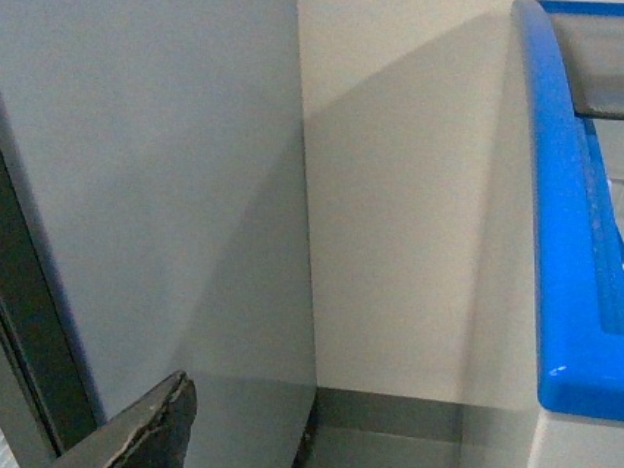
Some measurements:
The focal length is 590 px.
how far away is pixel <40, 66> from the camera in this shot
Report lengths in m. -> 0.316
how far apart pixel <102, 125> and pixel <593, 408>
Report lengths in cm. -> 31.1
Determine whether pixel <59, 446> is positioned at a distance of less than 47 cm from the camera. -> Yes
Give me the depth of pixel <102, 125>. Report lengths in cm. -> 37.0
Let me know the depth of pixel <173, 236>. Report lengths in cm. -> 47.2
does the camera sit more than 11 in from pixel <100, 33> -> Yes
